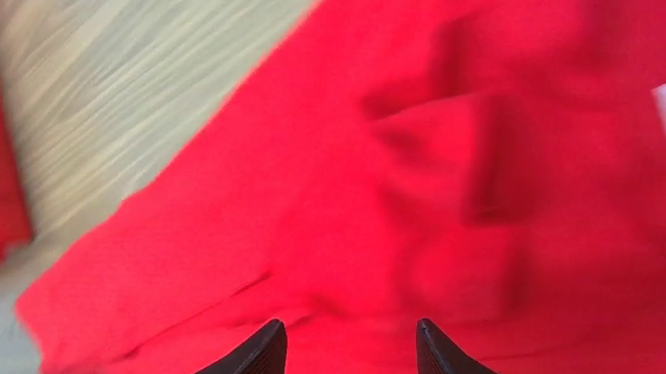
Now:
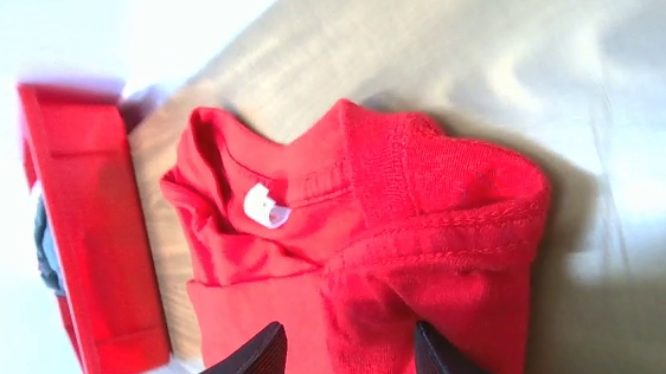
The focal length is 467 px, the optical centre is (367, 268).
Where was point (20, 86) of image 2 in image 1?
out of view
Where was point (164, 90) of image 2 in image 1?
out of view
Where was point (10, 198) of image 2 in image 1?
out of view
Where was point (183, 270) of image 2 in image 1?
[57, 99]
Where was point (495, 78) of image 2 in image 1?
out of view
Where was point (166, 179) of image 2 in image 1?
out of view
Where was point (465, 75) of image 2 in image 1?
out of view
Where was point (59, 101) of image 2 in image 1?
out of view
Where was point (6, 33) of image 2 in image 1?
out of view
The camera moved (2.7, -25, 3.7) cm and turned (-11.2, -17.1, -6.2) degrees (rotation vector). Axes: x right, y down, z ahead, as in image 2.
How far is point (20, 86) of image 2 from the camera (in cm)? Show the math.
In image 1: out of view, so can't triangulate
Depth by eye ≈ 39.7 cm
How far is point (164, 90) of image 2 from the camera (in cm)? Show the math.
In image 1: out of view, so can't triangulate
Depth by eye ≈ 32.8 cm
